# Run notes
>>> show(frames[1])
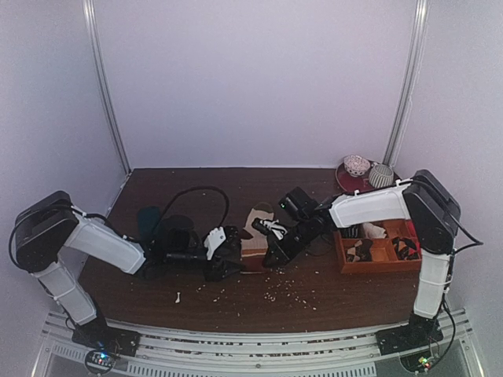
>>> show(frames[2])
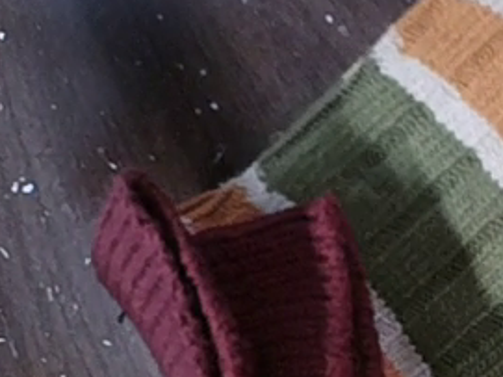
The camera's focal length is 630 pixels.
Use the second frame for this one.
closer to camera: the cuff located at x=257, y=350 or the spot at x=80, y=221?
The cuff located at x=257, y=350, I think.
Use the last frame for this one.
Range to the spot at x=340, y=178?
Estimated at 118 mm.
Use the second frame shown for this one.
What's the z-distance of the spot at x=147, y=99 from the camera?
Around 160 mm.
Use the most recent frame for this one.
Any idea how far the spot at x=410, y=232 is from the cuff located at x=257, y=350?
Around 39 mm.
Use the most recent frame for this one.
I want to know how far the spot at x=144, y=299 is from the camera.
Approximately 95 mm.
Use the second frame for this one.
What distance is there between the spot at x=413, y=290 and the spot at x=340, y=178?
Somewhere around 25 mm.
